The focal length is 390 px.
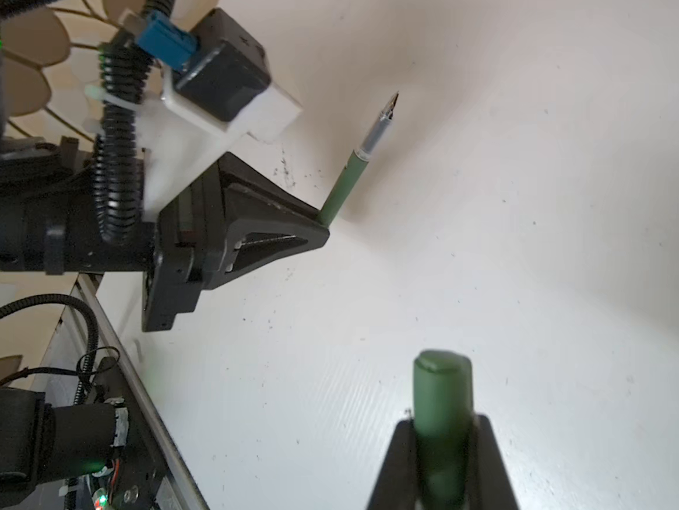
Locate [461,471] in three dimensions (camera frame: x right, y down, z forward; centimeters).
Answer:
(2.6, 4.2, 8.2)

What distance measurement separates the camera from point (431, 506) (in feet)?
0.280

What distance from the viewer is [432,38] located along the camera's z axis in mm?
297

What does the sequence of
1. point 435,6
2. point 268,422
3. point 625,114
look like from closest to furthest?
point 625,114
point 435,6
point 268,422

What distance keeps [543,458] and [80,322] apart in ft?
2.223

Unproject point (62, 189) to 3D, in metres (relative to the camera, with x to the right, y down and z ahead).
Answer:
(-0.119, -0.030, 0.213)

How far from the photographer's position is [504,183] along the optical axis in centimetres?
23.0

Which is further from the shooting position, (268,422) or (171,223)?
(268,422)

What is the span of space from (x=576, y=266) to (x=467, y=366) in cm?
15.1

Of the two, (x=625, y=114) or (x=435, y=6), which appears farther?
(x=435, y=6)

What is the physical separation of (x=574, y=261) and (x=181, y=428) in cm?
40.0

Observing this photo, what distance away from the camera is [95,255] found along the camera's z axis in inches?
8.71

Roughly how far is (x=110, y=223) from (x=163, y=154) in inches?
1.34

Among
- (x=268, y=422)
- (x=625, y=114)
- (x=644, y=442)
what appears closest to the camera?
(x=644, y=442)

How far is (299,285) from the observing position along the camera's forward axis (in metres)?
0.359

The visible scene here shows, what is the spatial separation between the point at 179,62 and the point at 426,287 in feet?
0.583

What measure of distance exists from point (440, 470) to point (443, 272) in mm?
180

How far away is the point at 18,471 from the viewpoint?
0.426 m

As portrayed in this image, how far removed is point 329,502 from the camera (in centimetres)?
29.3

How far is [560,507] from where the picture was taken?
7.20 inches

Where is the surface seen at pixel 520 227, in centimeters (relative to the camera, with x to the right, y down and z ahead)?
(11.0, -1.5, 21.9)

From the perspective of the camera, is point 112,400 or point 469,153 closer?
point 469,153

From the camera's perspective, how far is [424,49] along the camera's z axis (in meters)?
0.301
